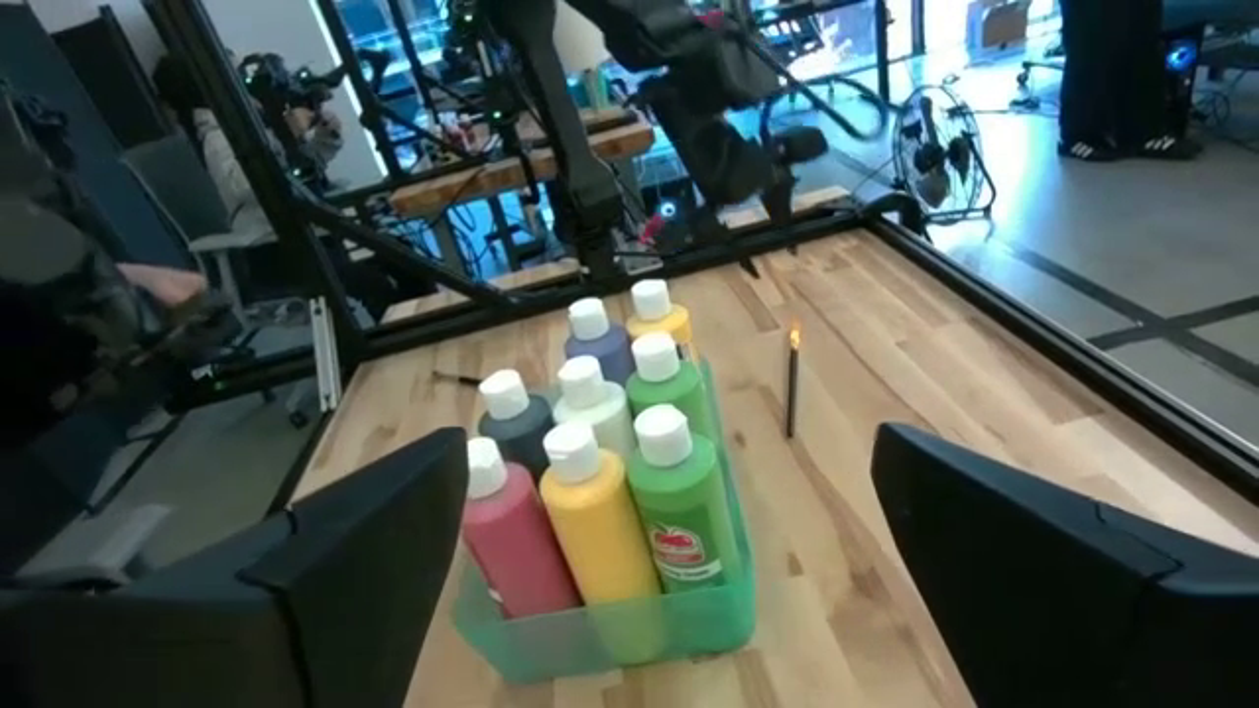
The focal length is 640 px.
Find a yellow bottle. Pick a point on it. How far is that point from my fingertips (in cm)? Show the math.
Where the fingertips would meet: pixel (689, 457), depth ≈ 10.9 cm
Yellow bottle: pixel (583, 488), depth ≈ 34.1 cm
Forward = object depth - fingertip depth = 34.1 - 10.9 = 23.2 cm
Right of the fingertips ≈ -3.4 cm
Down from the fingertips ≈ 5.6 cm
Straight-line distance = sqrt(forward^2 + right^2 + down^2) = sqrt(23.2^2 + (-3.4)^2 + 5.6^2) = 24.1 cm
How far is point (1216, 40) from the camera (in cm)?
281.6
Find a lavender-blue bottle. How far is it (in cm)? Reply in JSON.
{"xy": [600, 341], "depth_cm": 47.5}
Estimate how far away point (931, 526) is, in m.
0.093
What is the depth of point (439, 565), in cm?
9.5
